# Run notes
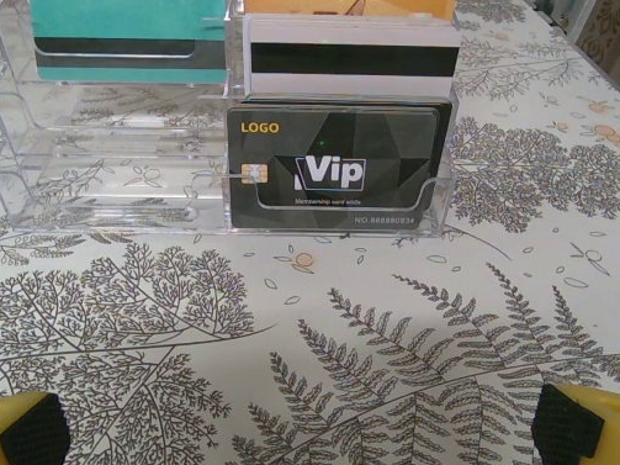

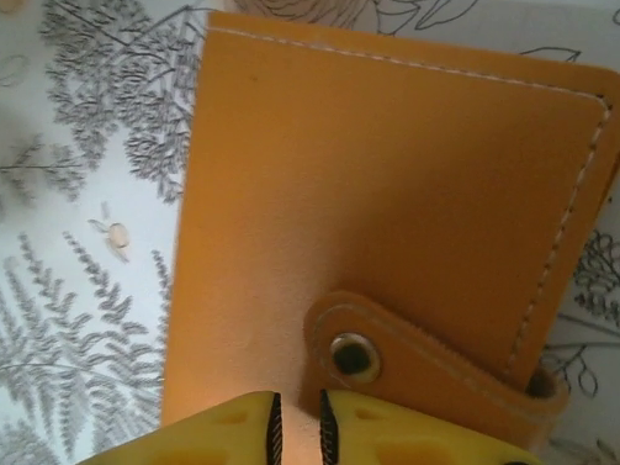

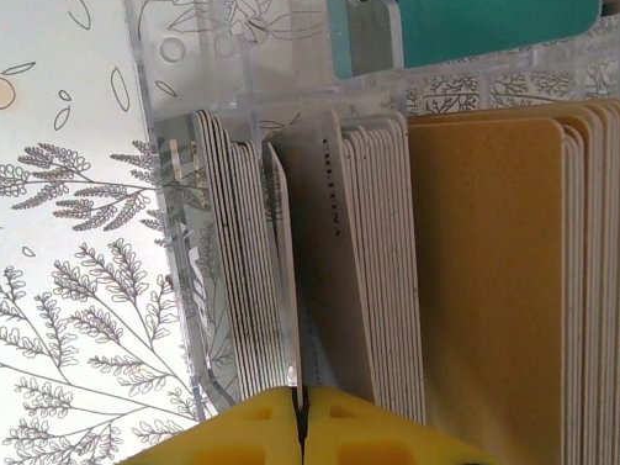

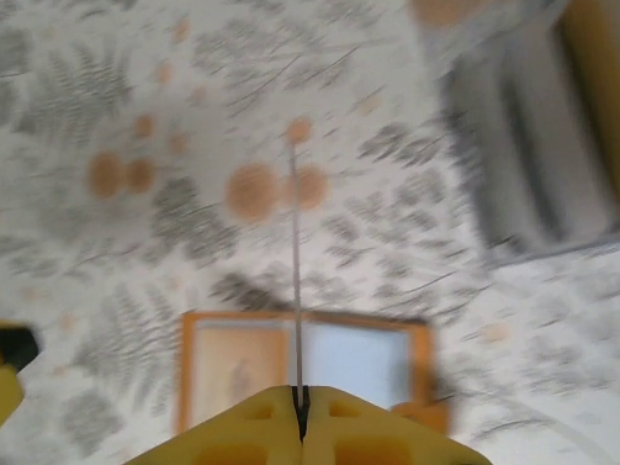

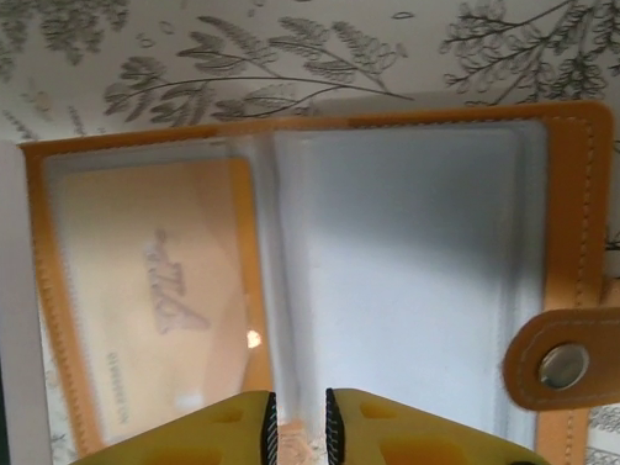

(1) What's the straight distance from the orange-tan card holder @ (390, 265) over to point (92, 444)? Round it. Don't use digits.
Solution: eleven centimetres
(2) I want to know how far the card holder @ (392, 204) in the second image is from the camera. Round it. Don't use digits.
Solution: eight centimetres
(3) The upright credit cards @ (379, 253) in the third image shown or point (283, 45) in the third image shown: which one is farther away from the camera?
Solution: point (283, 45) in the third image shown
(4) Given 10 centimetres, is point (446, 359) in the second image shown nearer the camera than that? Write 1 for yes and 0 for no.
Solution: 1
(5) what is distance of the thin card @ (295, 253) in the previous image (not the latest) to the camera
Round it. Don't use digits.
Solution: thirty-one centimetres
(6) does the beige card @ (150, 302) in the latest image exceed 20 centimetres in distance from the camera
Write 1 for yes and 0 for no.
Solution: 0
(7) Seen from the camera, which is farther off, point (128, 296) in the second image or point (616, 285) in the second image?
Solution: point (128, 296) in the second image
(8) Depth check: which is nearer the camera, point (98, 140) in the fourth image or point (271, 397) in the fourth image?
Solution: point (271, 397) in the fourth image
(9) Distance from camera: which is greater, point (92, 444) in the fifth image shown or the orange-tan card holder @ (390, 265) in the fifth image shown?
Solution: point (92, 444) in the fifth image shown
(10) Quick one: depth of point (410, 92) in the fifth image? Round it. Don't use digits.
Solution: twelve centimetres
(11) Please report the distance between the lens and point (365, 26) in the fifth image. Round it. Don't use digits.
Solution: twelve centimetres
